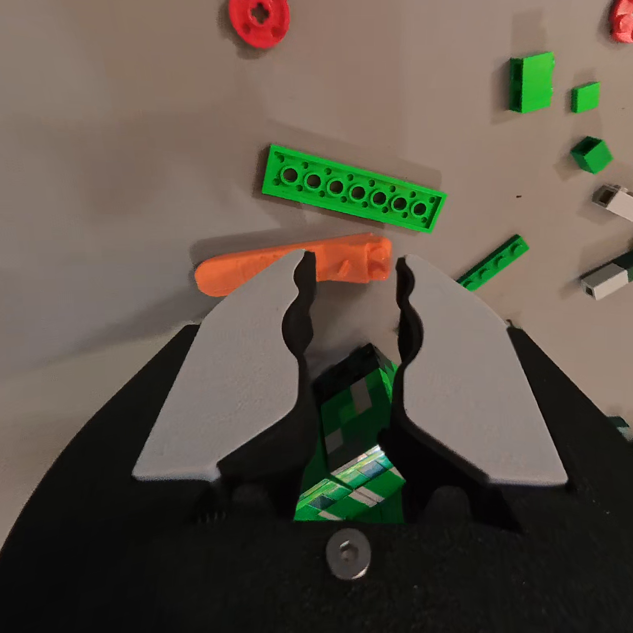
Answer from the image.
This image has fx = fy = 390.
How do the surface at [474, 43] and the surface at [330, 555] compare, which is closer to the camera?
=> surface at [330, 555]
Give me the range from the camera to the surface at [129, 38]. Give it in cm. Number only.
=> 10.7
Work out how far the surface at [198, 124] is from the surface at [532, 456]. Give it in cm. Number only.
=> 12.5
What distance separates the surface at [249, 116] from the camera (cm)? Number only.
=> 12.0
